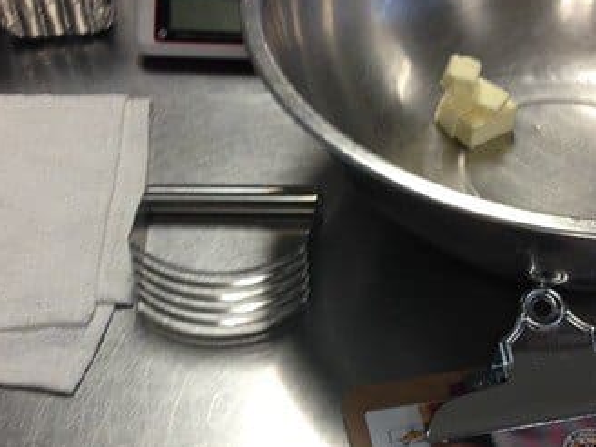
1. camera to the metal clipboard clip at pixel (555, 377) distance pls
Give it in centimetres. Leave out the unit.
76.9
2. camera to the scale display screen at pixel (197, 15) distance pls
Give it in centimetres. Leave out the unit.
92.9
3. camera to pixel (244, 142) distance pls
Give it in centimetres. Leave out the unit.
92.2
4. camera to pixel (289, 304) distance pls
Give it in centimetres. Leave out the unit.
83.9
